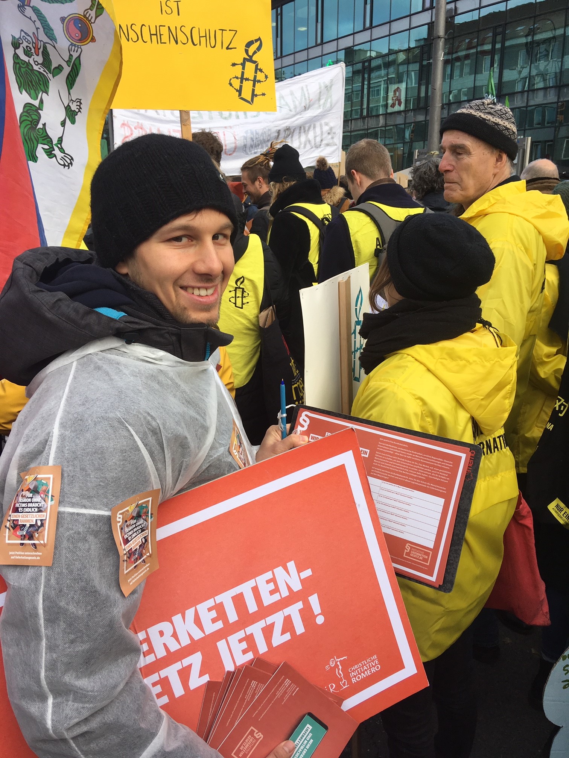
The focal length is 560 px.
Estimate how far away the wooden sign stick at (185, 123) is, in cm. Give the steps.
Opposite edges: (184, 110), (187, 139)
True size ≈ 15.7 cm
Apparent size = sqrt((187 - 184)^2 + (139 - 110)^2) = 29 px
Distance from the camera = focal length * true size / apparent size = 560 * 15.7 / 29 = 303.2 cm
